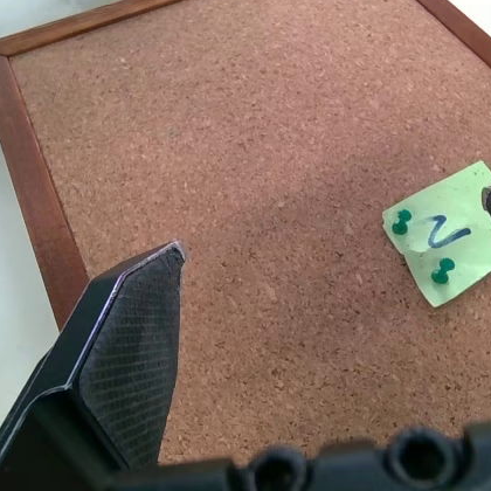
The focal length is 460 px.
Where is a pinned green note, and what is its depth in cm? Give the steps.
Position in the image: (449, 225)
Endpoints: (430, 187), (483, 276)
Span in the image = sqrt((483 - 430)^2 + (276 - 187)^2) = 104 px
True span: about 5.2 cm
Depth = focal length * true span / span in the image = 460 * 5.2 / 104 = 23.0 cm
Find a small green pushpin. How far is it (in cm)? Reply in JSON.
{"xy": [445, 263], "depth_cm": 20.8}
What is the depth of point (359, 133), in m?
0.257
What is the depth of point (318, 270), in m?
0.214
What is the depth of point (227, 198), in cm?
23.3
